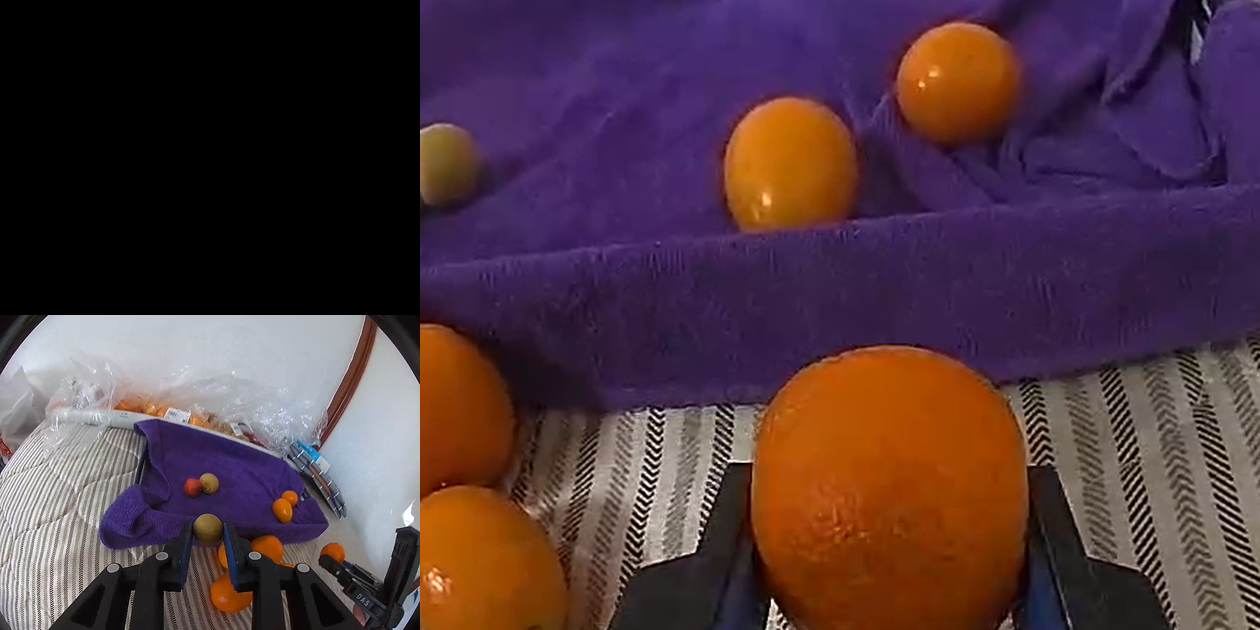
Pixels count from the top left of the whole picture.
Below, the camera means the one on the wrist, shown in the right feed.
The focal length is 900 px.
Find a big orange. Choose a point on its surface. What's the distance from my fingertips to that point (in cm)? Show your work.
Where the fingertips would meet: at (898, 509), depth ~ 12.9 cm
Big orange: at (892, 511), depth ~ 9.6 cm
Ahead = object depth - fingertip depth = 9.6 - 12.9 = -3.3 cm
Right of the fingertips ~ -0.1 cm
Down from the fingertips ~ -0.9 cm
Distance = sqrt(ahead**2 + right**2 + down**2) = sqrt((-3.3)**2 + (-0.1)**2 + (-0.9)**2) = 3.4 cm
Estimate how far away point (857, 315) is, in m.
0.168
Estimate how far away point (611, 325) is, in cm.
17.6
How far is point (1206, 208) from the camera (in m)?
0.152
